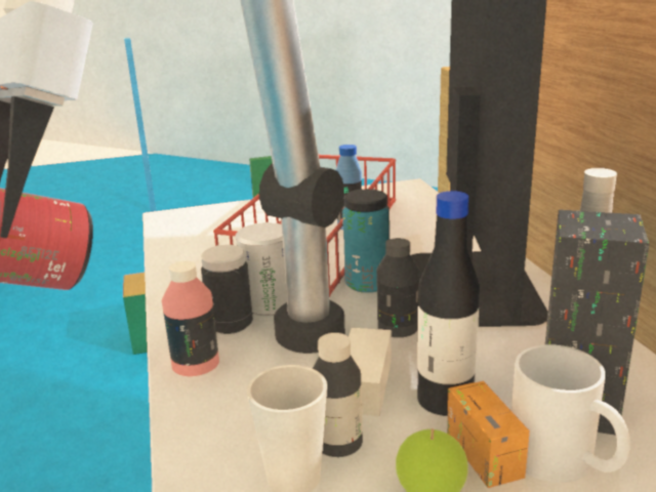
<question>Based on this photo, what's the distance between the bottle located at (190, 322) and the can located at (264, 265)?</question>
<answer>The estimated distance from the can located at (264, 265) to the bottle located at (190, 322) is 6.1 inches.</answer>
<question>Check if the can located at (264, 265) is closer to camera than the box located at (599, 293). Write 1 for yes and 0 for no.</question>
<answer>0</answer>
<question>how far away is the mug located at (564, 413) from the camera in this shot</question>
<answer>The mug located at (564, 413) appears at a camera distance of 22.8 inches.</answer>
